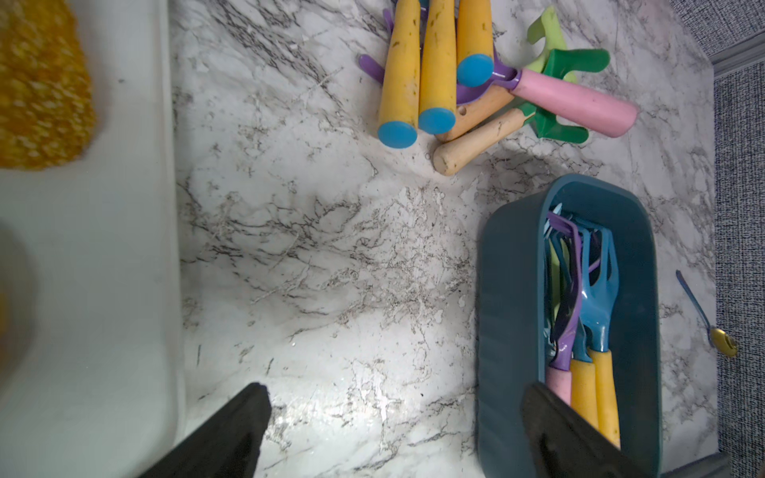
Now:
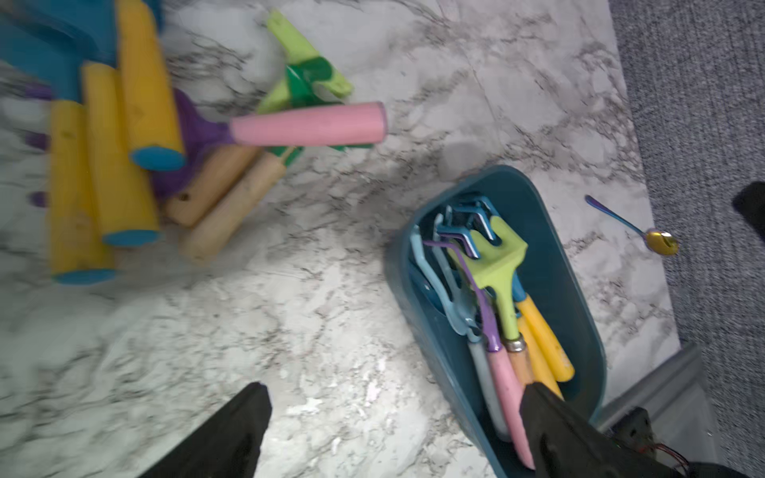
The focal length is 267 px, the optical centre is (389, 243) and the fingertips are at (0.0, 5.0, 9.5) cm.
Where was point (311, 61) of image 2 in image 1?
[583, 52]
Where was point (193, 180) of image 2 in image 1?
[473, 102]
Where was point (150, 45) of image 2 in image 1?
out of view
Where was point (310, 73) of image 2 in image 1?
[578, 62]
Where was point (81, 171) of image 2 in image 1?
[420, 52]
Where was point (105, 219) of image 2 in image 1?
[437, 95]
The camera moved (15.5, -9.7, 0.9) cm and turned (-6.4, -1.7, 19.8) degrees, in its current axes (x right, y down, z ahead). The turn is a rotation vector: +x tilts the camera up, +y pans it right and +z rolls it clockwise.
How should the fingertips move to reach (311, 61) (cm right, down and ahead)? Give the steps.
In image 1: (583, 52)
Lens distortion: small
Without the rotation = (583, 52) rotated by (6.4, 1.7, -19.8) degrees = (525, -67)
Parallax in x = 525 − 311 = 214 px
Pixels from centre = 525 − 389 = 136 px
Depth = (focal length × move right − pixels from centre × move ahead) / parallax = (267 × 15.5 − 136 × 0.9) / 214 = (4138.5 − 122.4) / 214 = 4016.1 / 214 = 18.8 cm
Right of the camera ≈ -5.5 cm
Down from the camera ≈ -12.0 cm
From the fingertips = (right, down, depth) − fingertips = (-5.5, -12.0, 18.8) − (0.0, 5.0, 9.5) = (-5.5, -17.0, 9.3) cm
Between the fingers? no
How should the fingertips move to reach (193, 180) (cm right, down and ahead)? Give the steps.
In image 1: (473, 102)
Lens distortion: small
Without the rotation = (473, 102) rotated by (6.4, 1.7, -19.8) degrees = (426, 37)
Parallax in x = 426 − 193 = 233 px
Pixels from centre = 426 − 389 = 37 px
Depth = (focal length × move right − pixels from centre × move ahead) / parallax = (267 × 15.5 − 37 × 0.9) / 233 = (4138.5 − 33.3) / 233 = 4105.2 / 233 = 17.6 cm
Right of the camera ≈ -12.9 cm
Down from the camera ≈ -3.9 cm
From the fingertips = (right, down, depth) − fingertips = (-12.9, -3.9, 17.6) − (0.0, 5.0, 9.5) = (-12.9, -8.9, 8.1) cm
Between the fingers? no
